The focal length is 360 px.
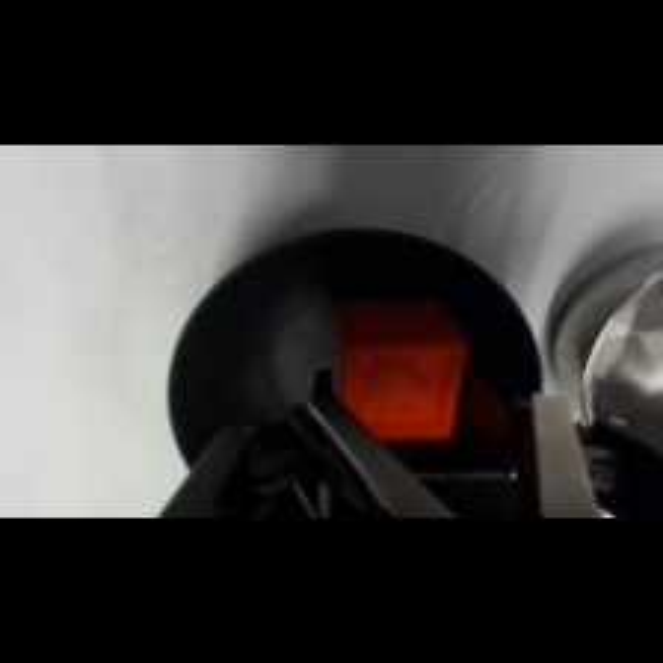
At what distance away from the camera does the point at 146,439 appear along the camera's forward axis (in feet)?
0.796

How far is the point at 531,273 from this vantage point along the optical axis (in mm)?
211

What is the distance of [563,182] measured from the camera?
19.5 cm

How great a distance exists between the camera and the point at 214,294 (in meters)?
0.146

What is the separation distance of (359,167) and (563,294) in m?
0.143

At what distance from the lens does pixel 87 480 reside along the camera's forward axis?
0.253 meters

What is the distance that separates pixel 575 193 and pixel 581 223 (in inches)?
0.67

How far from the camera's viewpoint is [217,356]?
187mm

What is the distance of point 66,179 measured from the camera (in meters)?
0.188

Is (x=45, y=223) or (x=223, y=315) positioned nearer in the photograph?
(x=223, y=315)

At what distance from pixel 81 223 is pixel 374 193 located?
0.161 m

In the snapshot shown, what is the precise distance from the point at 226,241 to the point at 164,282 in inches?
1.76

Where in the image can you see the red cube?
[401,371]

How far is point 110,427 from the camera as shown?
239 millimetres

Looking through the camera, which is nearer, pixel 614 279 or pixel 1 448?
pixel 614 279

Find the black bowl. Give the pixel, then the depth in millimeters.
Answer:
(238, 356), 206 millimeters

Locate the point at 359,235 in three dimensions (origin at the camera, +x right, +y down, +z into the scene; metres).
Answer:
(0.010, -0.039, 0.138)

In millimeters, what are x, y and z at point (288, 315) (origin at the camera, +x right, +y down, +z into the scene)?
(-26, -12, 213)

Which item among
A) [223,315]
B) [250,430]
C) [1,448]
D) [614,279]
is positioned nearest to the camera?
[250,430]
